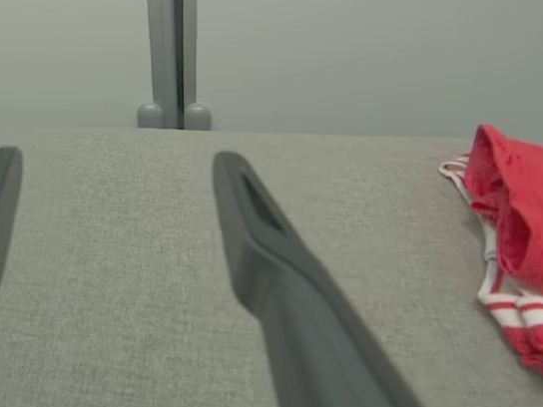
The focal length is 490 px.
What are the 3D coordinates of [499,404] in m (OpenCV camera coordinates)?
(0.091, 0.082, 0.246)

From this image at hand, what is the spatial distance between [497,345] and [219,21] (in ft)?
1.613

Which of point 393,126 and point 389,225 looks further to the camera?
point 393,126

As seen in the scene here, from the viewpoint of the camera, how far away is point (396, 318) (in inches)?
10.70

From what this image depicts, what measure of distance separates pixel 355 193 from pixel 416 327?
0.111 meters

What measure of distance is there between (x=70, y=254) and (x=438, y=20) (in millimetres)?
545

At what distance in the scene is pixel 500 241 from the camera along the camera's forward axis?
30.0 centimetres

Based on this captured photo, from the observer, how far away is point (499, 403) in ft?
0.805

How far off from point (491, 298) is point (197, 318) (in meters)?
0.142

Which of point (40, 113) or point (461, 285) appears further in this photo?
point (40, 113)

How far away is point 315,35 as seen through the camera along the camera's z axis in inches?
25.17

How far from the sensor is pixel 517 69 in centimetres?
68.1

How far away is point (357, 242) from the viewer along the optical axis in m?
0.313

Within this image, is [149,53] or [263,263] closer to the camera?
[263,263]

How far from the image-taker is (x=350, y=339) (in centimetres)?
7.4

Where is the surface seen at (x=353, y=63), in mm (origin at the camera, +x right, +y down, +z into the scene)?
(104, -183, 667)

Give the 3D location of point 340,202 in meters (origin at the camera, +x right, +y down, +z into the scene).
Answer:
(0.043, -0.002, 0.345)

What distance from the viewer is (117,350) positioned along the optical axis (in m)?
0.230

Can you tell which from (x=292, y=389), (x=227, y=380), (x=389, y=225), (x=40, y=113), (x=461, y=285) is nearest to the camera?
(x=292, y=389)

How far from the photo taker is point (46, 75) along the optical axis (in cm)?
64.7

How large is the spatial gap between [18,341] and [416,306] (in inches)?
7.84

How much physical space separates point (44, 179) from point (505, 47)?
1.894ft

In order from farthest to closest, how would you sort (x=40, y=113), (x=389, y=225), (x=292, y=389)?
(x=40, y=113) → (x=389, y=225) → (x=292, y=389)
